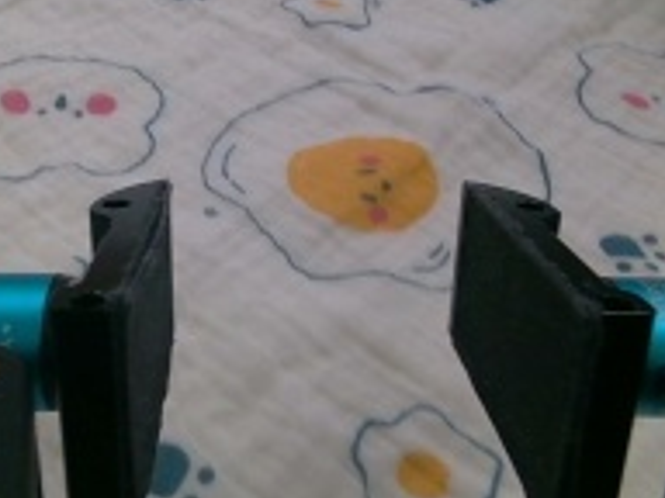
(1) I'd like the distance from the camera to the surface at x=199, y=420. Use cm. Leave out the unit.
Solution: 14.7
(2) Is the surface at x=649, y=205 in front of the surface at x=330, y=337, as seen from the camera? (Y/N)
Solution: N
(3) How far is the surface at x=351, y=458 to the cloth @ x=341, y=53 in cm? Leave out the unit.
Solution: 13.0
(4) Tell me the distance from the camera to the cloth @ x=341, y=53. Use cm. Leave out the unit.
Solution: 23.1
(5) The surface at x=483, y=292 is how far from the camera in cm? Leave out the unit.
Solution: 9.7
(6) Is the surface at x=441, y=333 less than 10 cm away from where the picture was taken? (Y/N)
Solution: N
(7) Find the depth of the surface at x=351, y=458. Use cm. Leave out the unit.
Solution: 14.7
